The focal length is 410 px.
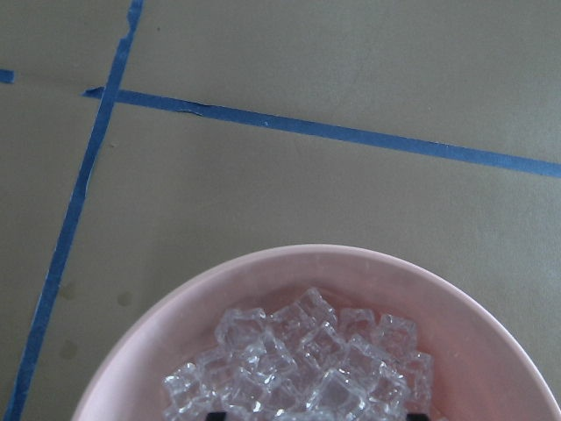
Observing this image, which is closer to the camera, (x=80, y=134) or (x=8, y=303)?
(x=8, y=303)

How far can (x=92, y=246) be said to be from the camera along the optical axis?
268 mm

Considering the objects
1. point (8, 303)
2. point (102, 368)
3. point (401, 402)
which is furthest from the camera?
point (8, 303)

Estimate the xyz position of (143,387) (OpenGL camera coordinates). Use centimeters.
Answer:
(-6.8, -8.8, -19.9)

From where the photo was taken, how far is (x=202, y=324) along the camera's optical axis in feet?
0.690

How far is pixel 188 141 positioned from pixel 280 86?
3.04 inches

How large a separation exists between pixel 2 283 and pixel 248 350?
172mm

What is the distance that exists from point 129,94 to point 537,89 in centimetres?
29.7

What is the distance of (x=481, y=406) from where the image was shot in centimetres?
19.6

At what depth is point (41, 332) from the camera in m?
0.256

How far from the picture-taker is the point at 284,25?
0.303 m

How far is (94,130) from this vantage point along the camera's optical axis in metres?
0.284

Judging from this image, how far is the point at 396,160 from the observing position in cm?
28.3

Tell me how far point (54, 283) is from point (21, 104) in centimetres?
13.1

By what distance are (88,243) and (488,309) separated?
0.266 metres

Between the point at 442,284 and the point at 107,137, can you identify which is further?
the point at 107,137

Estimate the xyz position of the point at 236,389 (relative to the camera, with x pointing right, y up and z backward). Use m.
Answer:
(-0.024, -0.094, -0.211)

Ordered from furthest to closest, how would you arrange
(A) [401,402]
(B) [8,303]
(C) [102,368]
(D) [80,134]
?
1. (D) [80,134]
2. (B) [8,303]
3. (A) [401,402]
4. (C) [102,368]

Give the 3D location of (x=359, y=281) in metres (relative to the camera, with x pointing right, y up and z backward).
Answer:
(0.038, -0.035, -0.196)

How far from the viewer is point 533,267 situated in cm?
27.0

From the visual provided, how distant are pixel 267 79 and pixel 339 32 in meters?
0.066

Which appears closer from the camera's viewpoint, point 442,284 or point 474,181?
point 442,284

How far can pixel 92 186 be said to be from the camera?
276 millimetres
